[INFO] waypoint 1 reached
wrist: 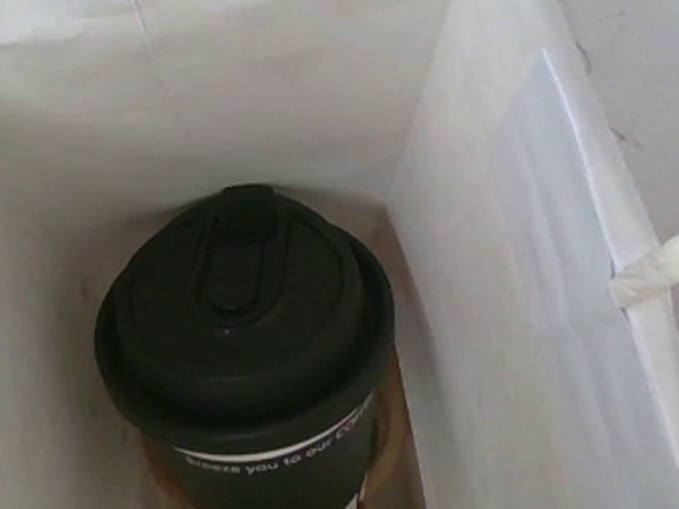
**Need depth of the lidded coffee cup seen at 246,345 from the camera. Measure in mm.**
215

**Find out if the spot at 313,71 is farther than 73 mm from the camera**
yep

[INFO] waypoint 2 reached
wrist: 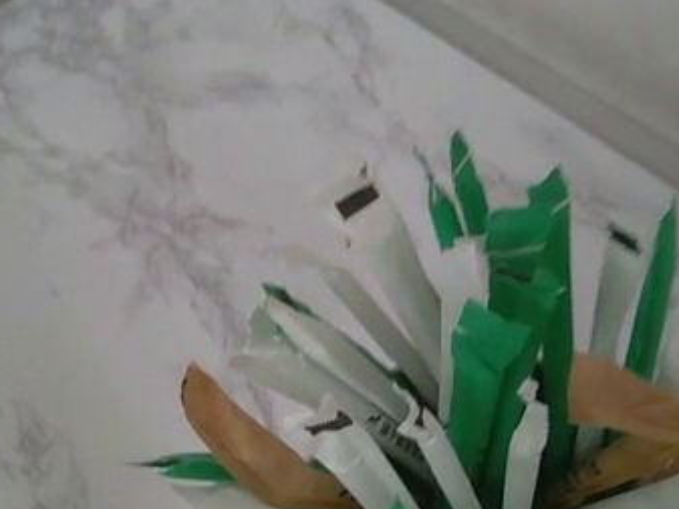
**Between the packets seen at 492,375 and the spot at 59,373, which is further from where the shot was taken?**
spot at 59,373

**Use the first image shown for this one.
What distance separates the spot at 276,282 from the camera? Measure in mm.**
224

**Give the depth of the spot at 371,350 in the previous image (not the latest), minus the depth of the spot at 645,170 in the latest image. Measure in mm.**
-214

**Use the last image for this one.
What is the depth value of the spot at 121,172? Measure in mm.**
486

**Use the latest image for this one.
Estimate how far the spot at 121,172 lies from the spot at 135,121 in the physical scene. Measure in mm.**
39

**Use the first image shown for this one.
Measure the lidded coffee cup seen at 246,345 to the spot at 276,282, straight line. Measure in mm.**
20

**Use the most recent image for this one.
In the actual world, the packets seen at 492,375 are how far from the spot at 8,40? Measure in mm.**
507

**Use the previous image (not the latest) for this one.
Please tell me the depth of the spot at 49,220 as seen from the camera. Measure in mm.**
220

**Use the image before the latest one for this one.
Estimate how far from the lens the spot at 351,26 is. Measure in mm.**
146

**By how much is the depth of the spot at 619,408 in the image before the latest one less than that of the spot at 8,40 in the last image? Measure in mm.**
446

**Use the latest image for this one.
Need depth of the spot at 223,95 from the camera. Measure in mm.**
504

